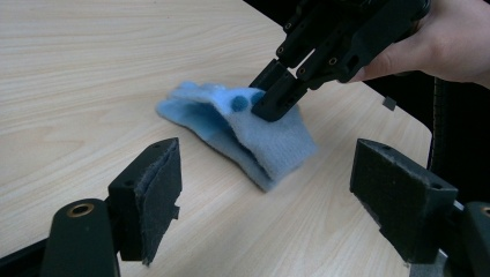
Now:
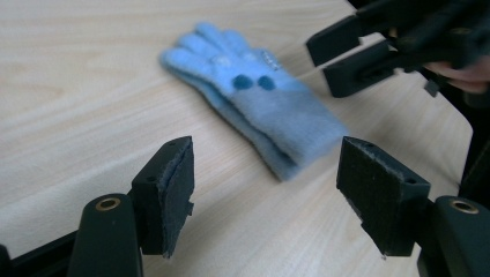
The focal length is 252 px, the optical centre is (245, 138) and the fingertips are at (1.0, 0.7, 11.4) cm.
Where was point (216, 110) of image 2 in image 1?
[206, 142]
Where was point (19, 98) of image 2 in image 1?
[52, 151]
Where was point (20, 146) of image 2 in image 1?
[58, 185]
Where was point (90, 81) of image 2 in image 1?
[103, 132]
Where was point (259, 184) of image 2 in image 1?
[246, 196]
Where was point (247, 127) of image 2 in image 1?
[234, 149]
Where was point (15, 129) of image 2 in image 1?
[53, 173]
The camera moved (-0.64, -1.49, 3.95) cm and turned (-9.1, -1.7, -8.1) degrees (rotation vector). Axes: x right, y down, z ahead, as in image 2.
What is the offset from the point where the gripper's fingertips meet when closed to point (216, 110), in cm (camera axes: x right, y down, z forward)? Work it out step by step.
Same point in image 1: (206, 142)
Lens distortion: small
Without the rotation = (206, 142) rotated by (9.1, 1.7, 8.1) degrees = (216, 97)
Disparity in y = 97 - 110 = -13 px
Pixels from centre = 97 - 138 = -41 px
Depth = (focal length * move down - pixels from centre * move ahead) / disparity = (252 * (-1.49) - (-41) * 3.95) / (-13) = (-375.48 - (-161.95)) / (-13) = -213.53 / (-13) = 16.4 cm
Right of the camera = (x - centre x) * depth / focal length = (216 - 245) * 16.4 / 252 = -1.9 cm
Down from the camera = (y - centre y) * depth / focal length = (110 - 138) * 16.4 / 252 = -1.8 cm
Offset = (right, down, depth) - fingertips = (-1.9, -1.8, 16.4) - (1.0, 0.7, 11.4) = (-2.9, -2.5, 5.0) cm
Is that point where the fingertips would close? no
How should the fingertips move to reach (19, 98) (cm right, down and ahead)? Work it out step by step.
Same point in image 1: (52, 151)
Lens distortion: small
Without the rotation = (52, 151) rotated by (9.1, 1.7, 8.1) degrees = (64, 84)
Disparity in x = 64 - 19 = 45 px
Pixels from centre = 64 - 245 = -181 px
Depth = (focal length * move right - pixels from centre * move ahead) / disparity = (252 * (-0.64) - (-181) * 3.95) / 45 = (-161.28 - (-714.95)) / 45 = 553.67 / 45 = 12.3 cm
Right of the camera ~ -11.2 cm
Down from the camera ~ -2.0 cm
Offset = (right, down, depth) - fingertips = (-11.2, -2.0, 12.3) - (1.0, 0.7, 11.4) = (-12.2, -2.7, 0.9) cm
Is that point where the fingertips would close? no
